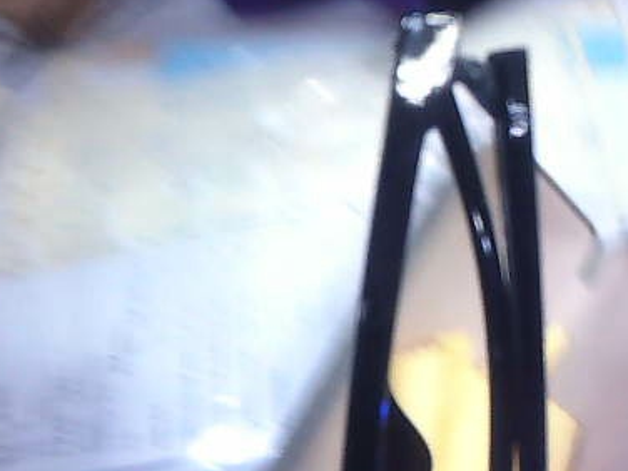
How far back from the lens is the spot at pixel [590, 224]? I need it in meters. It's 0.256 meters away.
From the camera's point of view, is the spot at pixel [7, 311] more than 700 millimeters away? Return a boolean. False
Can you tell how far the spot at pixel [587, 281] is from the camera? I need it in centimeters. The spot at pixel [587, 281] sits about 23.9 centimeters away.
